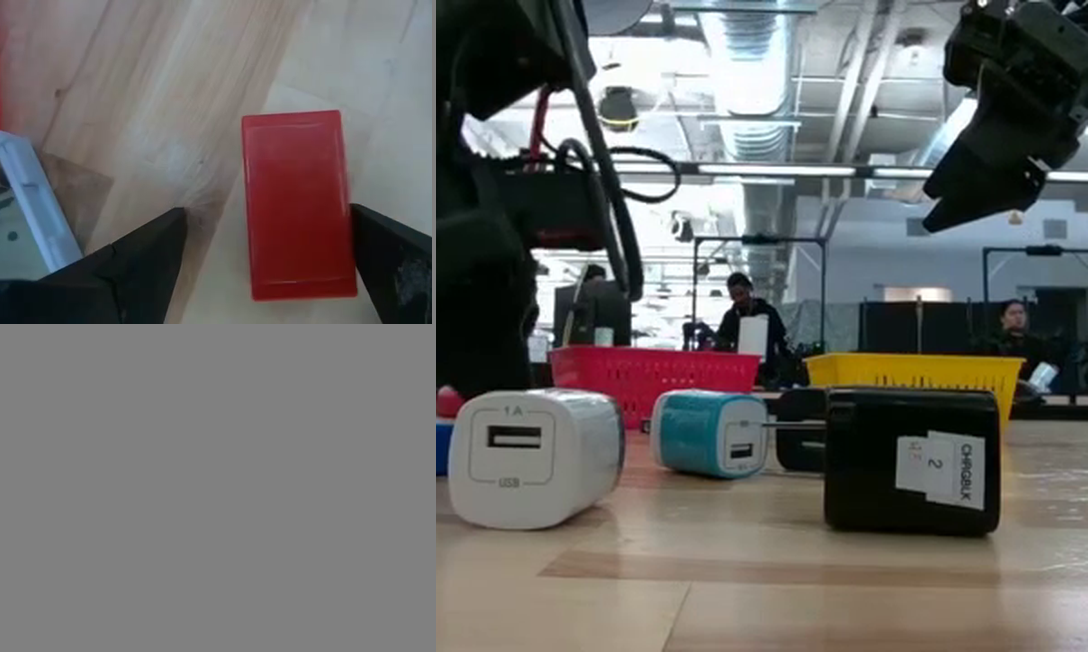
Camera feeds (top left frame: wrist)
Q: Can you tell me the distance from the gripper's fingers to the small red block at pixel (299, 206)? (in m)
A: 0.019
